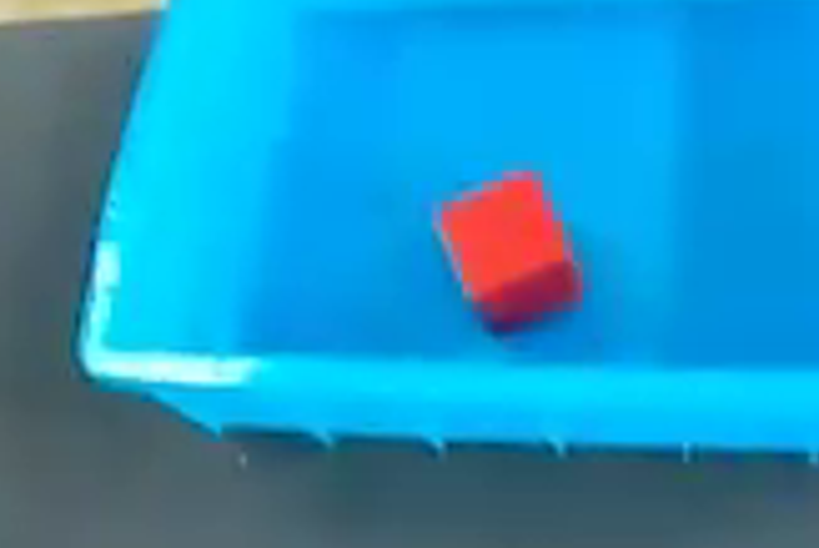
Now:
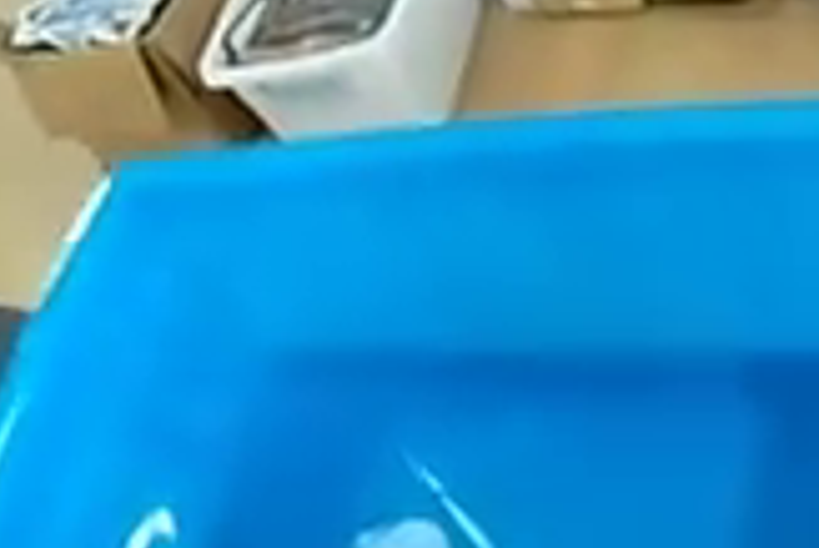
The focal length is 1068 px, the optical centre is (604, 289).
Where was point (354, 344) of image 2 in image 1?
[386, 5]
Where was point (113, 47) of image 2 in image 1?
out of view
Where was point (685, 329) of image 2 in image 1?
out of view
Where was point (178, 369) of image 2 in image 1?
[252, 28]
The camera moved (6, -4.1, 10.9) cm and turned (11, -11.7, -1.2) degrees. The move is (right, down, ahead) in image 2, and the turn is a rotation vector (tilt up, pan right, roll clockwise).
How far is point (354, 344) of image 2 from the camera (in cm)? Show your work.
Match in image 1: (386, 5)
Lens distortion: too large to triangulate
Estimated depth ≈ 25.0 cm
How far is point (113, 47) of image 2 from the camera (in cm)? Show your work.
Match in image 1: out of view, so can't triangulate
Estimated depth ≈ 131.8 cm
